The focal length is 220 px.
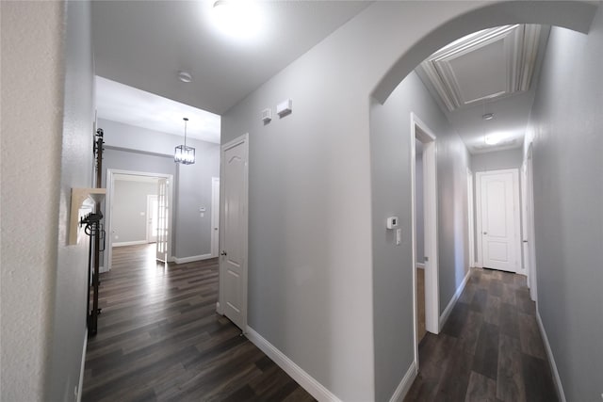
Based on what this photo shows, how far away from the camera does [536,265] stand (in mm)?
2779

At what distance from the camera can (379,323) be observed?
1396 mm

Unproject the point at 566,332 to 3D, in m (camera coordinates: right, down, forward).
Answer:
(1.83, 0.91, 1.49)

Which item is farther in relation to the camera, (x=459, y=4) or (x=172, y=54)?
(x=172, y=54)

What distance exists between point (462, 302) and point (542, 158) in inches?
91.3

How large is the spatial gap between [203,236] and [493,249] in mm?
7102

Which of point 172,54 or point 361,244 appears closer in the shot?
point 361,244

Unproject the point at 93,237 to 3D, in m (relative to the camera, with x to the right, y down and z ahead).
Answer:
(-2.59, 0.46, 2.70)

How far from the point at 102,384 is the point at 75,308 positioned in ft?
3.65

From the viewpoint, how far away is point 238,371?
189 cm

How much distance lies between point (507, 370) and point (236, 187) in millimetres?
3225

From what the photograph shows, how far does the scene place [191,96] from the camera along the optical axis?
252 cm

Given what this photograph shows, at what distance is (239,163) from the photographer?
2580mm

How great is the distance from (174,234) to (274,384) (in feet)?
15.7

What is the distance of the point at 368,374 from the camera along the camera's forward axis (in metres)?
1.34

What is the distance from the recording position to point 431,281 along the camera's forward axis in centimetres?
250

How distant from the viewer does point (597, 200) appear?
95 centimetres

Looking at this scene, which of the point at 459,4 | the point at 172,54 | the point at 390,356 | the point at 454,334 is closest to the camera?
the point at 459,4

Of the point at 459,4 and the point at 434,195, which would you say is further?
the point at 434,195

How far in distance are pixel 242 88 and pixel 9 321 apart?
7.90 ft

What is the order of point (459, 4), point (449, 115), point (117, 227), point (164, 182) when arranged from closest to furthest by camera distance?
point (459, 4) < point (449, 115) < point (164, 182) < point (117, 227)

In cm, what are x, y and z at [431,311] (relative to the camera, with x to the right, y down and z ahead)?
(153, 129, 254)

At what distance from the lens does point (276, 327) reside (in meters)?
2.01
